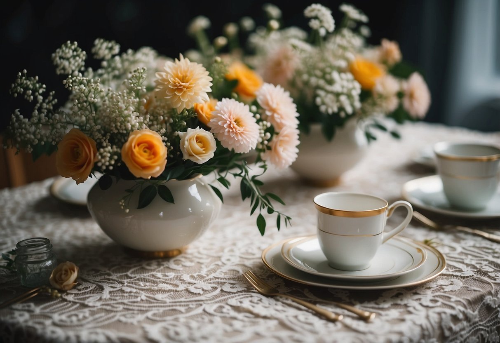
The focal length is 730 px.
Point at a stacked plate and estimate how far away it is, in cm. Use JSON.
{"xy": [377, 276], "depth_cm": 76.1}
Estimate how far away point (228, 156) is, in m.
0.855
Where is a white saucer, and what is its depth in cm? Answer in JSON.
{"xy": [322, 281], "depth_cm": 78.3}
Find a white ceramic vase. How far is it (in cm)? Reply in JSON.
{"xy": [156, 216], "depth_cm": 83.0}
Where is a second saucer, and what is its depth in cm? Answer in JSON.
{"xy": [378, 269], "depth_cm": 80.5}
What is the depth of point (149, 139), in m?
0.771
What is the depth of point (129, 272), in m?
0.829
